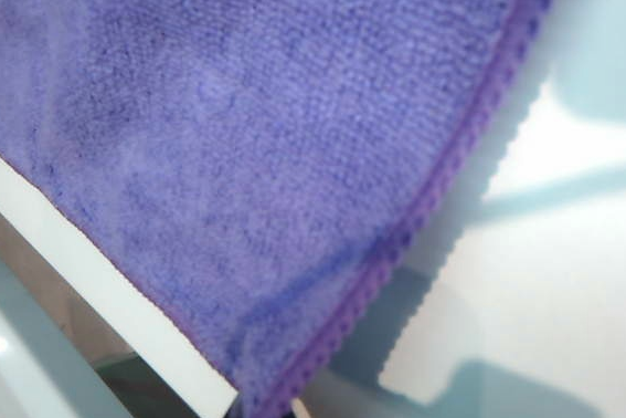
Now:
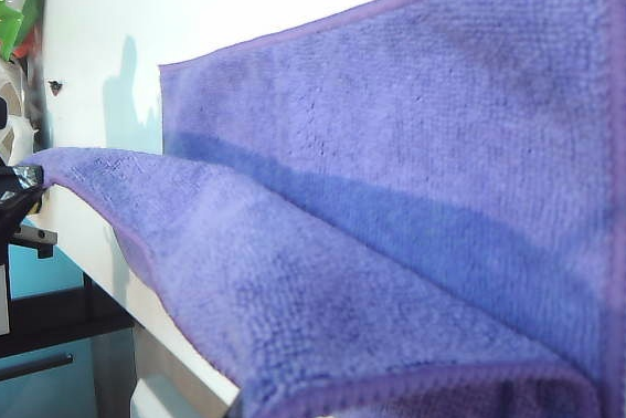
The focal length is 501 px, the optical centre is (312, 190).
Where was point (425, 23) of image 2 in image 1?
out of view
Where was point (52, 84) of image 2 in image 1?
out of view
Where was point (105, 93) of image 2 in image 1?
out of view
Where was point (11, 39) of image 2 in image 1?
out of view
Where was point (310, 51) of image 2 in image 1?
out of view
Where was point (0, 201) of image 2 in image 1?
out of view
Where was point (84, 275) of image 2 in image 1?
out of view
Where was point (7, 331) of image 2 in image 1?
out of view
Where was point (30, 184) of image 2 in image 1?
out of view
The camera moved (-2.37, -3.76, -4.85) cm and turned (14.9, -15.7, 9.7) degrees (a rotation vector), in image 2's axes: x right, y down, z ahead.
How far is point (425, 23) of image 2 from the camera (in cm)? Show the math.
Match in image 1: out of view, so can't triangulate
Estimated depth ~ 15.3 cm
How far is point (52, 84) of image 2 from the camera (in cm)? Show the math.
Match in image 1: out of view, so can't triangulate
Estimated depth ~ 64.4 cm
